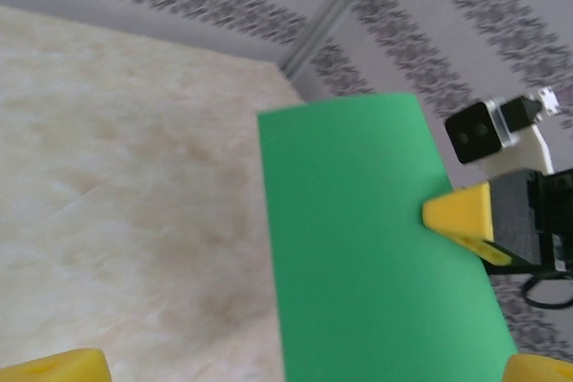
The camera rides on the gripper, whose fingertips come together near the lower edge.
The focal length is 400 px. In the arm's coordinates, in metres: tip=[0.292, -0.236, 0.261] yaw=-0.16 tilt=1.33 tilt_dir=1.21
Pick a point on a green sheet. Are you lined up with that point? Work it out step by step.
Green sheet: pixel (388, 308)
Spot straight below the gripper: below the image
Gap right in the image ≈ 0.097 m
Gap up in the image ≈ 0.084 m
Image right, in the arm's axes = (cos(yaw), sin(yaw)) = (cos(-0.16), sin(-0.16)) = (0.987, -0.159)
Image up, in the arm's axes = (-sin(yaw), cos(yaw)) = (0.159, 0.987)
Move = gap right × image right + gap up × image up = 0.097 × (0.987, -0.159) + 0.084 × (0.159, 0.987) = (0.109, 0.067) m
Target = tip + move = (0.292, -0.236) + (0.109, 0.067) = (0.401, -0.169) m
Length of the move = √(0.109² + 0.067²) = 0.128 m
Lined up (within 0.02 m)? 0.128 ≥ 0.02, so no
